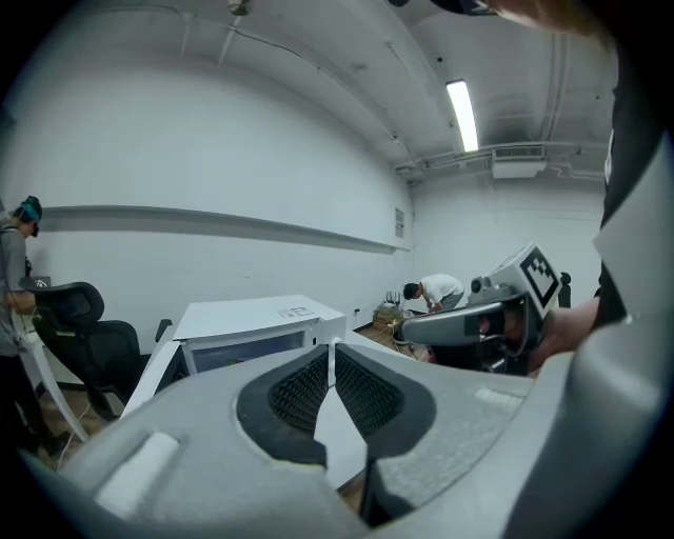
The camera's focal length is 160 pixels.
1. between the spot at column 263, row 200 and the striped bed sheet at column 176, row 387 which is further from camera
not in view
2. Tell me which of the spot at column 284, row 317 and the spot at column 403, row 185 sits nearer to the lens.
the spot at column 284, row 317
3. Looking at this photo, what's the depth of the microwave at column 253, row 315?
0.405 metres
